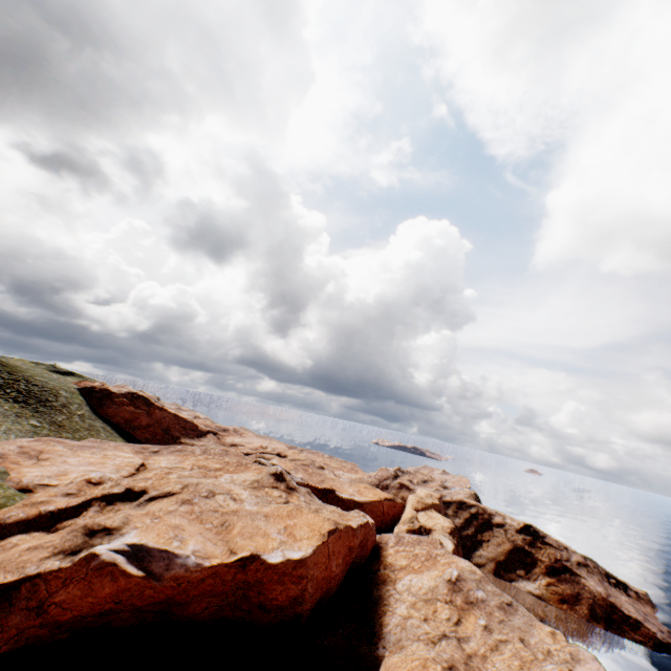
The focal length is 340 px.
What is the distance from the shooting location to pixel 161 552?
2395 cm

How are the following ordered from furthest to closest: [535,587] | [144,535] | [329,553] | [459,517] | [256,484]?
[459,517], [535,587], [256,484], [329,553], [144,535]

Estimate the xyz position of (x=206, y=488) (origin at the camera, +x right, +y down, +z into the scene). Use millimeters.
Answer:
(-14244, 16781, 36906)

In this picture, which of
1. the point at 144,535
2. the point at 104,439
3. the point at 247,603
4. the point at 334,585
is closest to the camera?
the point at 144,535

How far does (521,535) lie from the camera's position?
202ft

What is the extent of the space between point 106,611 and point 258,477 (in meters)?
28.6

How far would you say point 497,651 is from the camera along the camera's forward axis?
29.8m

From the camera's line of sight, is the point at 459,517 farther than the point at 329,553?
Yes

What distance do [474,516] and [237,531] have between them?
178 feet

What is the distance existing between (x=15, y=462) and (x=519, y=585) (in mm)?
74562

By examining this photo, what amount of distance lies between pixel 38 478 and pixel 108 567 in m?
18.8

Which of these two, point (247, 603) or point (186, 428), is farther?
point (186, 428)

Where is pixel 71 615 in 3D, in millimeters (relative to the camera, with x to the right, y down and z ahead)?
(-16247, 17280, 20672)

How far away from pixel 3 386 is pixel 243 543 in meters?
46.3

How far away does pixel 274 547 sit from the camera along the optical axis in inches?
1165

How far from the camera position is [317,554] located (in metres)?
30.3

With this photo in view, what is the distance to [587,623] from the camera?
50.2m

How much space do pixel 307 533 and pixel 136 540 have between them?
15.3m

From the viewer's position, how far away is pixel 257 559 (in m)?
27.1

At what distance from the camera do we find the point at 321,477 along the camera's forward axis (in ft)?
224

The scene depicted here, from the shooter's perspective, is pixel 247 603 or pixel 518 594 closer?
pixel 247 603

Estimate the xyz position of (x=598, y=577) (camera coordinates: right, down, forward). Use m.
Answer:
(44.35, 40.81, 56.66)

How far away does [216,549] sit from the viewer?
27828mm
